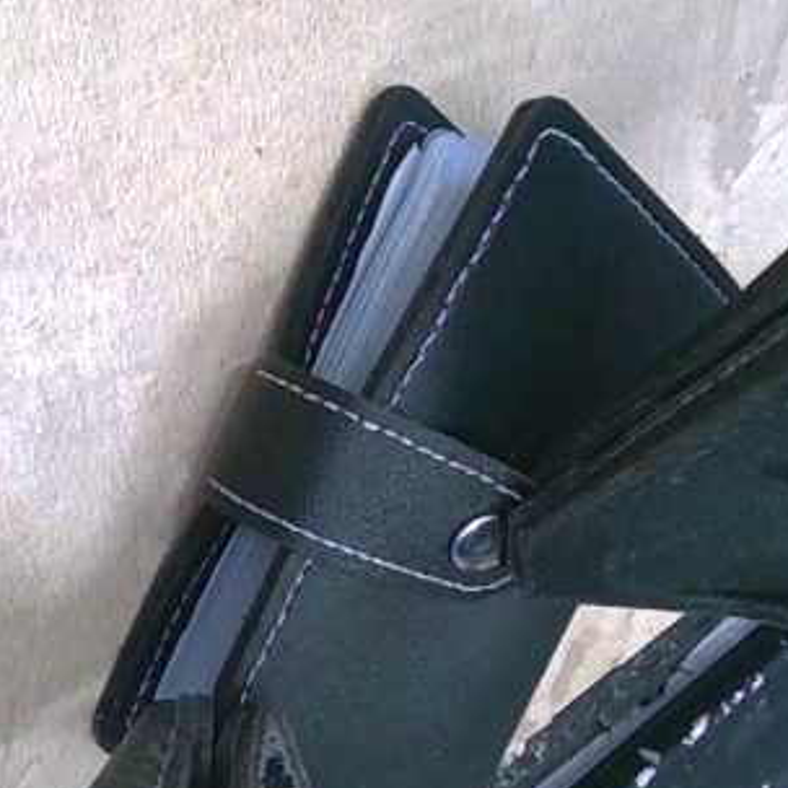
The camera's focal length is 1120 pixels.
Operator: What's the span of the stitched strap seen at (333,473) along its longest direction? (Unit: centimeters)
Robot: 3.5 cm
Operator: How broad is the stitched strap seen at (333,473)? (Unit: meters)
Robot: 0.021 m
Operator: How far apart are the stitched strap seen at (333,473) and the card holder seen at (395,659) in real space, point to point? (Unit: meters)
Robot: 0.036 m
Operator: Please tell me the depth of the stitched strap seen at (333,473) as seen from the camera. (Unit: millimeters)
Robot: 143 mm
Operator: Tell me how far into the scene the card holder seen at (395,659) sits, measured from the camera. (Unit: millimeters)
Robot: 166 mm
